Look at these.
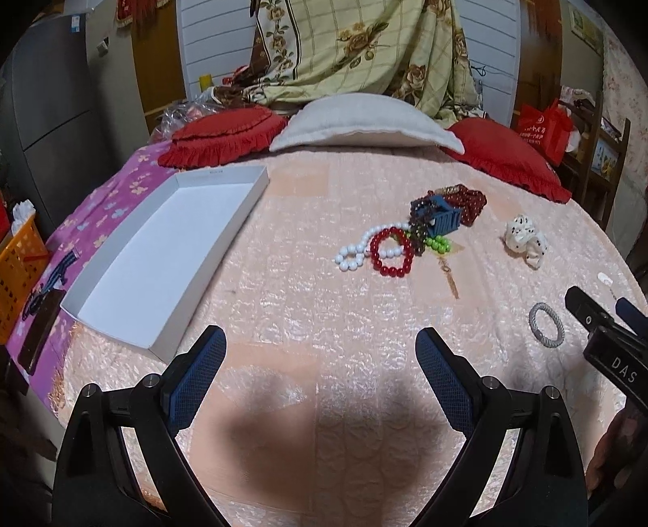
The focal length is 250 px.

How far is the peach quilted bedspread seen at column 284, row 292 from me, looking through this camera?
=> approx. 24.3 cm
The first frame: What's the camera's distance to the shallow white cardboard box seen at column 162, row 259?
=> approx. 27.8 cm
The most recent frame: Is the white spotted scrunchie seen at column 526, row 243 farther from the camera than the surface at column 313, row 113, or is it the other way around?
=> the surface at column 313, row 113
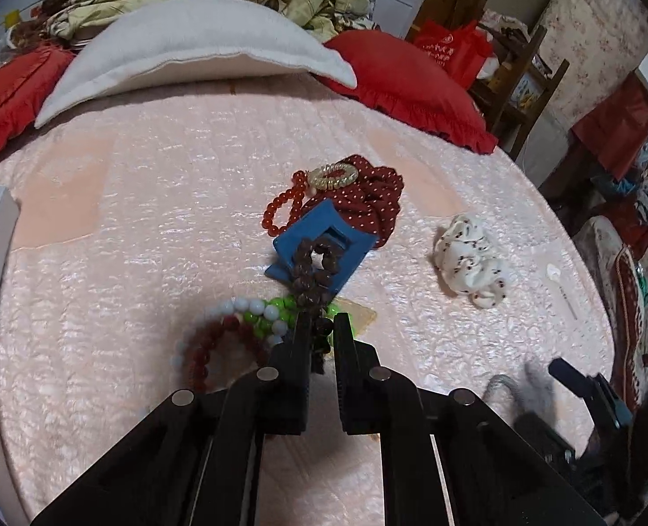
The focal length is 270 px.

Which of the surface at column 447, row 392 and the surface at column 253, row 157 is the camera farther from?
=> the surface at column 253, row 157
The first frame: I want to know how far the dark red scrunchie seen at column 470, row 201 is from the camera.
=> approx. 31.1 cm
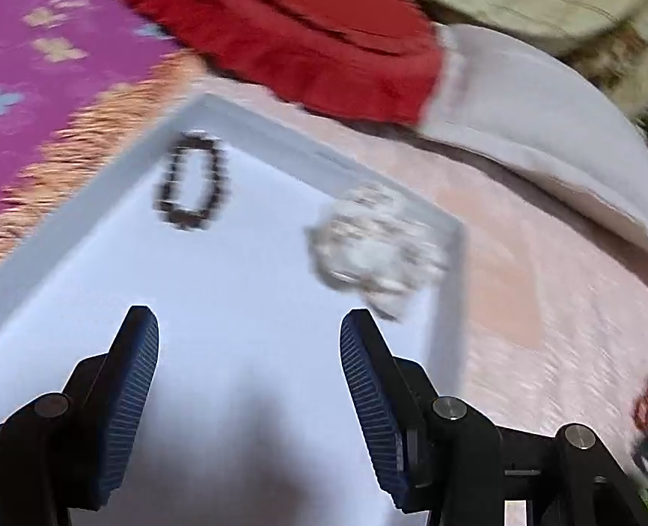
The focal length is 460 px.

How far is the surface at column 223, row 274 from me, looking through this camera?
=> approx. 24.1 cm
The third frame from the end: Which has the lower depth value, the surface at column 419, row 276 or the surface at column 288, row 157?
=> the surface at column 419, row 276
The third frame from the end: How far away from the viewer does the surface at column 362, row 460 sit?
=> approx. 13.3 cm
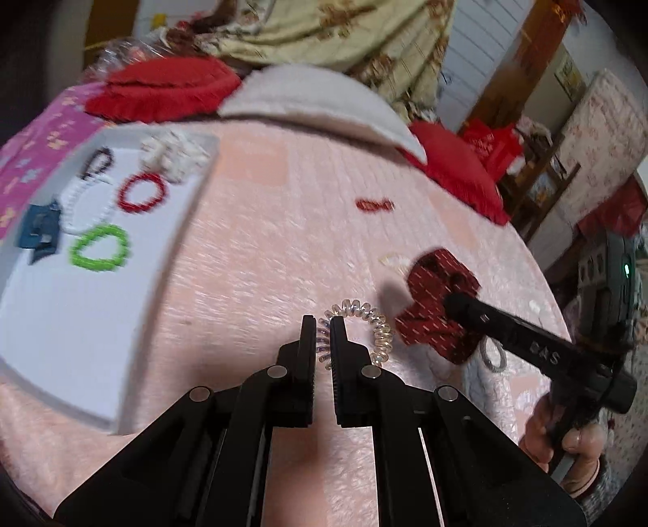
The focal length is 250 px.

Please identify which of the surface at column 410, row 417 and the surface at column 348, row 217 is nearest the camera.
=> the surface at column 410, row 417
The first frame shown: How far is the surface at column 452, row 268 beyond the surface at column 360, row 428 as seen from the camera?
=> approx. 10.9 cm
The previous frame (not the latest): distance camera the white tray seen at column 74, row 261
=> approx. 20.7 cm
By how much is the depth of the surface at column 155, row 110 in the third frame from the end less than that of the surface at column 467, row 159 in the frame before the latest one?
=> 21.9 cm
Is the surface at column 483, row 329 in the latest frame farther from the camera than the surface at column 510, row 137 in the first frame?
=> no
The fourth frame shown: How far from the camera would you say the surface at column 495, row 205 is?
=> approx. 53.8 cm
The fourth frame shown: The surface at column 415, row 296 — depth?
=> approx. 18.8 cm
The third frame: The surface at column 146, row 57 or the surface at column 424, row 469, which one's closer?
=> the surface at column 424, row 469
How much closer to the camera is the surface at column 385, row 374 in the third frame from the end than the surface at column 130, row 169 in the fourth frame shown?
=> 15.4 cm
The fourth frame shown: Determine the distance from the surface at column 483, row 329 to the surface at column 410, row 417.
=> approx. 12.3 cm
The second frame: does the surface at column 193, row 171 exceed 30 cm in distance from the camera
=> no
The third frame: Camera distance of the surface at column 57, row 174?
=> approx. 24.0 cm
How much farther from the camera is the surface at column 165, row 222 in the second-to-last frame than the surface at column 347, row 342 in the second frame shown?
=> 14.8 cm
